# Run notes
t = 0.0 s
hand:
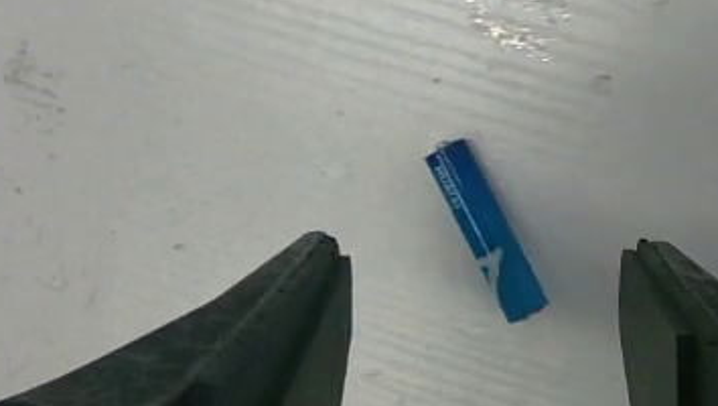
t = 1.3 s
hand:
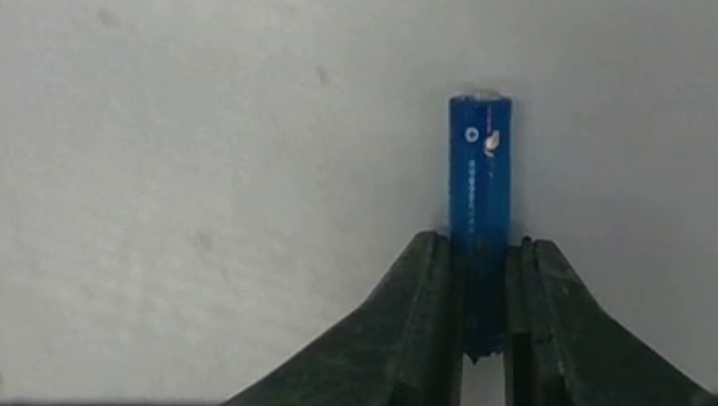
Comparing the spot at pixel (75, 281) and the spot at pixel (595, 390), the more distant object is the spot at pixel (75, 281).
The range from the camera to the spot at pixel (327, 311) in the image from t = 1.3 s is 15.4 centimeters.
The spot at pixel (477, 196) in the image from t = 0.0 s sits 19.8 centimeters from the camera.
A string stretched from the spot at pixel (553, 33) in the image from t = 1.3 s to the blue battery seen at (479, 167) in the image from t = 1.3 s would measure 2.5 centimeters.
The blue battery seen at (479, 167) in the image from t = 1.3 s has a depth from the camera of 13.8 centimeters.
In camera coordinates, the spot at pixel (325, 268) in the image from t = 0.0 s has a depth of 13.7 centimeters.
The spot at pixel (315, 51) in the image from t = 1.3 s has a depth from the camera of 14.4 centimeters.
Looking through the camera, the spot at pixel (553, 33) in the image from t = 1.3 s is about 13.8 centimeters away.
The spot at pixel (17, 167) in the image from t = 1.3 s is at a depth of 15.6 centimeters.
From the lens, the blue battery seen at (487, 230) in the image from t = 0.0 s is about 19.8 centimeters away.
